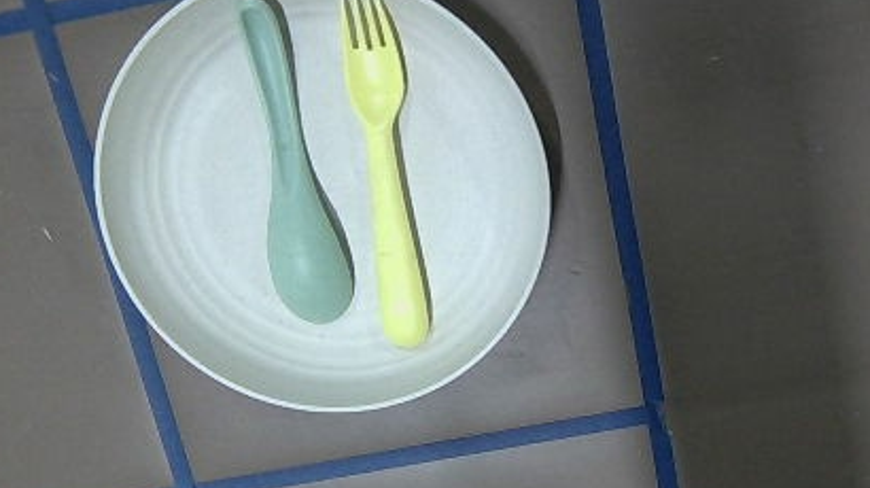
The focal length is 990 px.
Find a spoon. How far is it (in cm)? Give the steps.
Pixel: (310, 266)
Endpoints: (240, 14), (325, 321)
Size in the image = √((325 − 240)² + (321 − 14)²) = 319 px
Actual size ≈ 14.5 cm
Depth = focal length × actual size / size in the image = 990 × 14.5 / 319 = 45.0 cm
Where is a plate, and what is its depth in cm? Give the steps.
Pixel: (183, 143)
Endpoints: (96, 187), (548, 187)
Size in the image = 548 − 96 = 452 px
Actual size ≈ 20.2 cm
Depth = focal length × actual size / size in the image = 990 × 20.2 / 452 = 44.2 cm
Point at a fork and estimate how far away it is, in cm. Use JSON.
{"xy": [372, 58], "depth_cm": 43.9}
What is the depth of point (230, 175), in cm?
46.2
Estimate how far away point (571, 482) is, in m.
0.507
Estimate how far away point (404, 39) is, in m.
0.441
